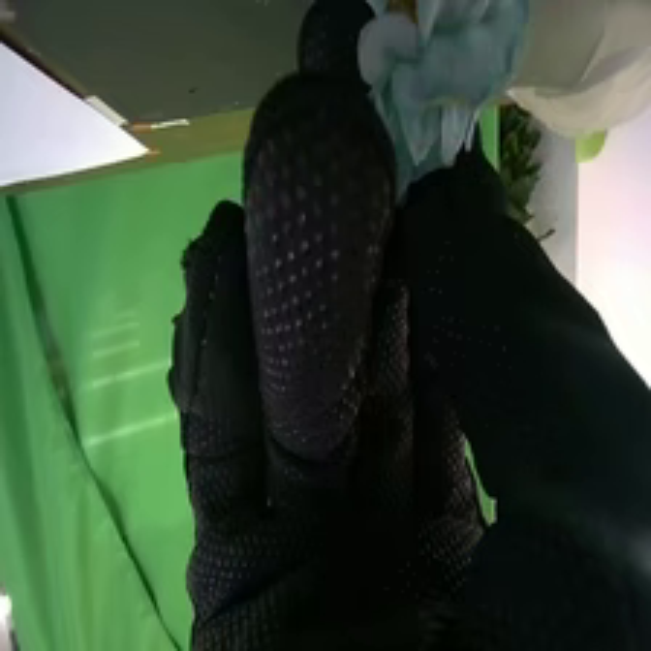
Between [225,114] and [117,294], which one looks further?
[117,294]

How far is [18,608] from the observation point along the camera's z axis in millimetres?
1145

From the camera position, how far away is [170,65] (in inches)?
6.08

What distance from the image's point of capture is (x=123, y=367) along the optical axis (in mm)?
1138

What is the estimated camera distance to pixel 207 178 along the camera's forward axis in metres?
1.11

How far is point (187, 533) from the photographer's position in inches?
50.40

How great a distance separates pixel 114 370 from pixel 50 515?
366 mm

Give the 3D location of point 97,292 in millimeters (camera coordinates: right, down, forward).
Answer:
(-764, -58, 1075)

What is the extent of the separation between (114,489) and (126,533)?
10.7 centimetres

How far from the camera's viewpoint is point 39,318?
1059 millimetres

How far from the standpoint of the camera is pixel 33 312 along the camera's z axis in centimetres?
105.2

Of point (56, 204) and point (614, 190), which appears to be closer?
point (56, 204)

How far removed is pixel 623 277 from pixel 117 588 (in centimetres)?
337.0

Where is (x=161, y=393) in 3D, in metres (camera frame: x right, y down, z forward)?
(-0.609, 0.144, 1.188)

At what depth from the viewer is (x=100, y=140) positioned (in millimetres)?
218

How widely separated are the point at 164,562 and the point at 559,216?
9.918ft

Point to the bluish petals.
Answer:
(443, 74)

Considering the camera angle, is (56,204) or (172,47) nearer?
(172,47)
